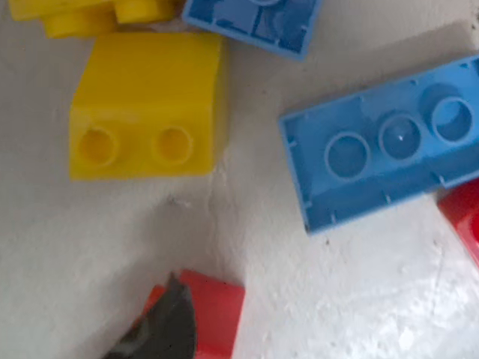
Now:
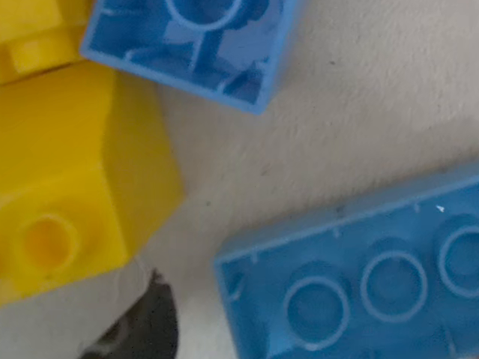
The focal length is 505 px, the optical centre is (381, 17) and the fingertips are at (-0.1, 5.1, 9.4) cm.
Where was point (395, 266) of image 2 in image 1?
[402, 124]
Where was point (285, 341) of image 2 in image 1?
[326, 179]
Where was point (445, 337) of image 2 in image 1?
[436, 173]
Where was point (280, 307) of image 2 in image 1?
[323, 154]
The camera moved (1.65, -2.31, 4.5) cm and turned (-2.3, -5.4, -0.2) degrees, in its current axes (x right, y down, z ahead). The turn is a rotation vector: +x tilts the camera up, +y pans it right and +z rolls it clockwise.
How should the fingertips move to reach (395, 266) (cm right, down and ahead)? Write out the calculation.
In image 1: (402, 124)
Lens distortion: small
Corrected for the turn = (402, 124) rotated by (2.3, 5.4, 0.2) degrees = (449, 104)
Shift in y = 104 - 266 = -162 px
Pixels from centre = 104 - 17 = 87 px
Depth = (focal length * move down - pixels from centre * move ahead) / shift = (505 * (-2.31) - 87 * 4.5) / (-162) = (-1166.55 - 391.5) / (-162) = -1558.05 / (-162) = 9.6 cm
Right of the camera ≈ 0.3 cm
Down from the camera ≈ 4.5 cm
Offset = (right, down, depth) - fingertips = (0.3, 4.5, 9.6) - (-0.1, 5.1, 9.4) = (0.4, -0.6, 0.2) cm
Would the fingertips close on that exact spot? yes
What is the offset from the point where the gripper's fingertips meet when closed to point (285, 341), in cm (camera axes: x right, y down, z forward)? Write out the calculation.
In image 1: (326, 179)
Lens distortion: small
Corrected for the turn = (326, 179) rotated by (2.3, 5.4, 0.2) degrees = (374, 156)
Shift in y = 156 - 341 = -185 px
Pixels from centre = 156 - 17 = 139 px
Depth = (focal length * move down - pixels from centre * move ahead) / shift = (505 * (-2.31) - 139 * 4.5) / (-185) = (-1166.55 - 625.5) / (-185) = -1792.05 / (-185) = 9.7 cm
Right of the camera ≈ -1.8 cm
Down from the camera ≈ 5.9 cm
Offset = (right, down, depth) - fingertips = (-1.8, 5.9, 9.7) - (-0.1, 5.1, 9.4) = (-1.7, 0.8, 0.3) cm
Would the fingertips close on that exact spot? yes
